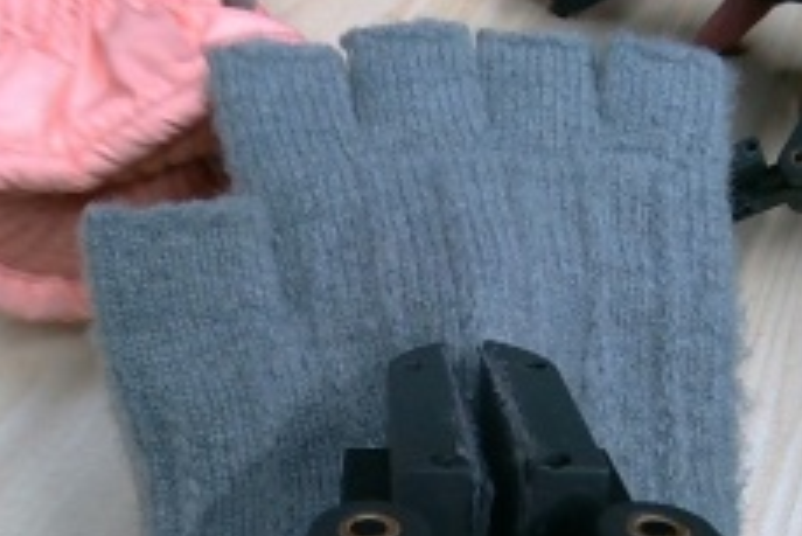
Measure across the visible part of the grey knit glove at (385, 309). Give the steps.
Physical size ≈ 10.5 cm
Opposite edges: (110, 358), (731, 249)
Size in the image = √((731 - 110)² + (358 - 249)²) = 630 px
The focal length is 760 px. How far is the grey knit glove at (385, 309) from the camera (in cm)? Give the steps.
Depth = focal length · physical size / size in the image = 760 · 10.5 / 630 = 12.7 cm
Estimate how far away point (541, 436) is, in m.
0.083
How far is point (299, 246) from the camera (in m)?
0.119
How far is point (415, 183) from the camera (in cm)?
12.4
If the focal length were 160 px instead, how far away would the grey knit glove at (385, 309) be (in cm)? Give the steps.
Depth = focal length · physical size / size in the image = 160 · 10.5 / 630 = 2.7 cm
